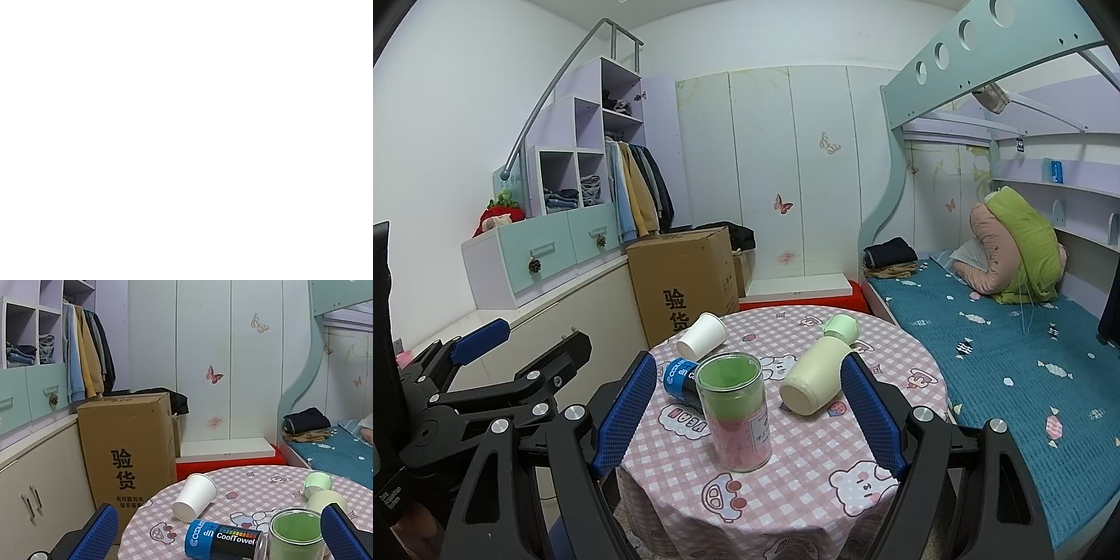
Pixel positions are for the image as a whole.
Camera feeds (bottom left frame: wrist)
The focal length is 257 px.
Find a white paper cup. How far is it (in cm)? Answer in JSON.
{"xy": [194, 502], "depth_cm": 47.0}
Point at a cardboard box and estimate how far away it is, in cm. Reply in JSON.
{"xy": [130, 452], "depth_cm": 117.9}
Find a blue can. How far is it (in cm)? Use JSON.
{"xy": [225, 544], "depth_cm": 33.5}
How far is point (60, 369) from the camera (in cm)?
110.1
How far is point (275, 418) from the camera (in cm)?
195.7
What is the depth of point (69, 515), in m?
0.981
